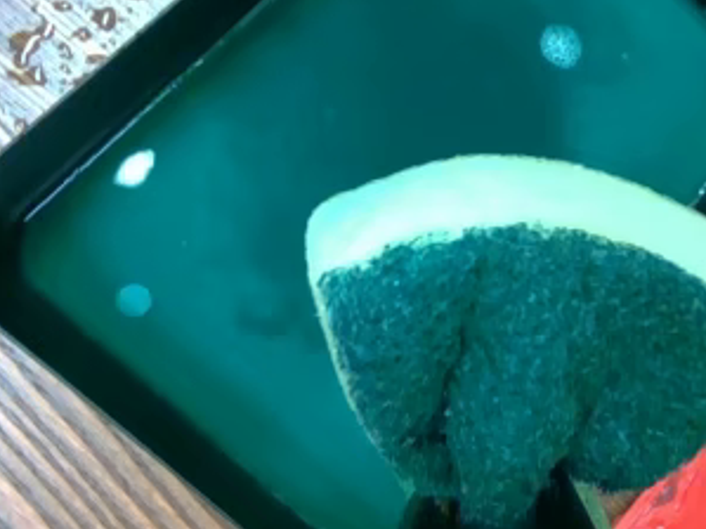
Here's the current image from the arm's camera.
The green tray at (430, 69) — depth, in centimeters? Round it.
29
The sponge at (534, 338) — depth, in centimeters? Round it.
7
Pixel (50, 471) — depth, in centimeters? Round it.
27
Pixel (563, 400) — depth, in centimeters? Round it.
8
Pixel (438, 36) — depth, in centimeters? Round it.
29
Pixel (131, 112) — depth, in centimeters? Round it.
27
